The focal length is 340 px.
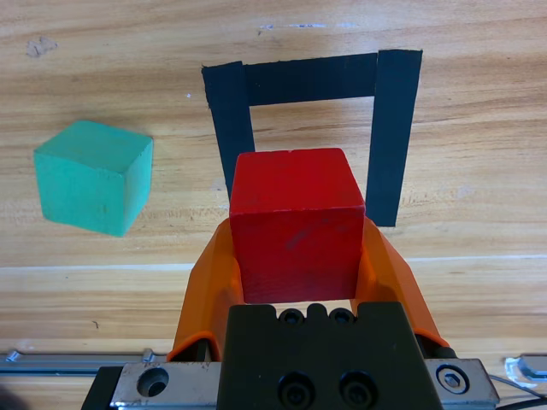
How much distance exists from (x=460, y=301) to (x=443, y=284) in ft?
0.079

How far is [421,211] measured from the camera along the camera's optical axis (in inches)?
7.93

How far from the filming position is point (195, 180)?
0.198 meters

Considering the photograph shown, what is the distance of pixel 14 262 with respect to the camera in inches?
9.82

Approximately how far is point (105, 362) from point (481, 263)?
0.325 m

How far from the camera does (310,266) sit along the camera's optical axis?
0.111 m

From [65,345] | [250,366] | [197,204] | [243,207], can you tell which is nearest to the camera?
[250,366]

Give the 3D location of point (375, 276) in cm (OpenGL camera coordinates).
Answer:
(3.1, -2.0, -10.0)

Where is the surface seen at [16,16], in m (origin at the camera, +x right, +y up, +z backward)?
(-0.117, 0.087, -0.152)

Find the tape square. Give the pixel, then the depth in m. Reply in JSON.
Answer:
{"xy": [393, 127], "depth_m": 0.172}

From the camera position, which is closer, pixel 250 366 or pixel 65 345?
pixel 250 366

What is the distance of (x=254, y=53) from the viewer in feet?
0.511

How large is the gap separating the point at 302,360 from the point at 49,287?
270mm

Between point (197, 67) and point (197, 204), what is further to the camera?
point (197, 204)

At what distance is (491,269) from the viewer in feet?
0.741

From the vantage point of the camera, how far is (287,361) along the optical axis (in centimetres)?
6.7

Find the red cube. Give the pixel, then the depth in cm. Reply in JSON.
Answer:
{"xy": [294, 224], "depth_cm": 10.0}

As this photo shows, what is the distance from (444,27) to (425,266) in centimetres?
14.8

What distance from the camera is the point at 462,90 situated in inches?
6.29
